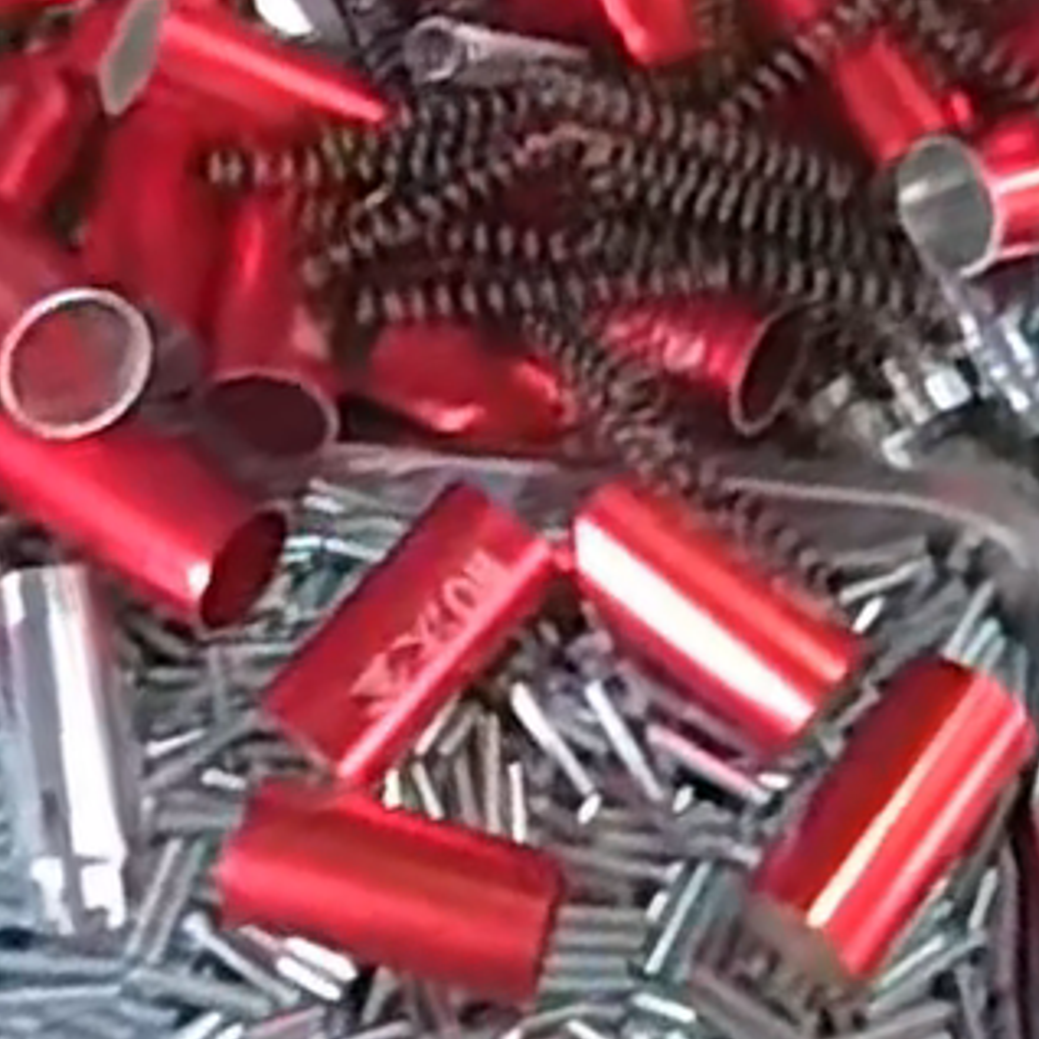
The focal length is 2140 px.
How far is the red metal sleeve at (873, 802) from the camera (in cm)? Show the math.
Opposite edges: (994, 676), (793, 962)
True size: about 6.7 cm
Size in pixels = sqrt((994 - 793)^2 + (962 - 676)^2) = 350 px
Depth = focal length * true size / size in pixels = 2140 * 6.7 / 350 = 41.0 cm
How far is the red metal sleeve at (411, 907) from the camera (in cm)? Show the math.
Opposite edges: (227, 837), (549, 936)
True size: about 6.4 cm
Size in pixels = sqrt((549 - 227)^2 + (936 - 837)^2) = 337 px
Depth = focal length * true size / size in pixels = 2140 * 6.4 / 337 = 40.6 cm
